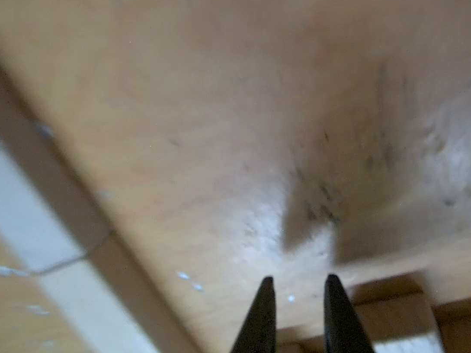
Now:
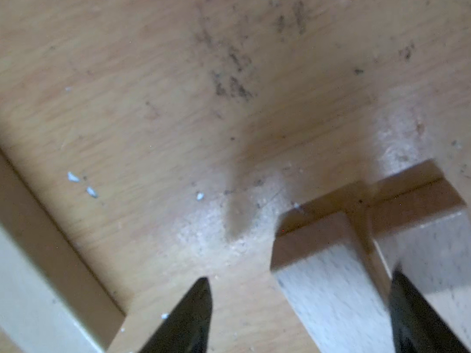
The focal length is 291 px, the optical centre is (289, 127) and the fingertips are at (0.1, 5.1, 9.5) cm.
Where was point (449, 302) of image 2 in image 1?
out of view
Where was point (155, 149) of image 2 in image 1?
[252, 258]
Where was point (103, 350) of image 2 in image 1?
out of view
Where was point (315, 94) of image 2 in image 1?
[401, 222]
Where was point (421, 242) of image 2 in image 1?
out of view
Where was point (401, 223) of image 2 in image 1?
out of view
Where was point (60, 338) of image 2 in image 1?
out of view
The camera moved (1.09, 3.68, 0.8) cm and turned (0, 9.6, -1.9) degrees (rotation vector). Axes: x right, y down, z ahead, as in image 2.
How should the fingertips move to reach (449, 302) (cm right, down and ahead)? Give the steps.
Same point in image 1: out of view, so can't triangulate
Depth by eye ≈ 9.6 cm
Right of the camera ≈ 5.2 cm
Down from the camera ≈ 5.4 cm
Offset = (right, down, depth) − fingertips = (5.2, 5.4, 9.6) − (0.1, 5.1, 9.5) = (5.1, 0.3, 0.1) cm
Would closing now pinch that exact spot? no
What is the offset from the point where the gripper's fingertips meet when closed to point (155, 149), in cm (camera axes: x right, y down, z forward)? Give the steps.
Same point in image 1: (252, 258)
Lens distortion: small
Corrected for the turn = (252, 258) rotated by (0, -9.6, 1.9) degrees = (196, 261)
Parallax in y = 261 − 149 = 112 px
Pixels from centre = 261 − 127 = 134 px
Depth = (focal length × move down − pixels from centre × move ahead) ÷ parallax = (291 × 3.68 − 134 × 0.8) ÷ 112 = (1070.88 − 107.2) ÷ 112 = 963.68 ÷ 112 = 8.6 cm
Right of the camera = (x − centre x) × depth ÷ focal length = (155 − 289) × 8.6 ÷ 291 = -4.0 cm
Down from the camera = (y − centre y) × depth ÷ focal length = (149 − 127) × 8.6 ÷ 291 = 0.7 cm
Offset = (right, down, depth) − fingertips = (-4.0, 0.7, 8.6) − (0.1, 5.1, 9.5) = (-4.1, -4.4, -0.9) cm
Would closing now pinch that exact spot? no
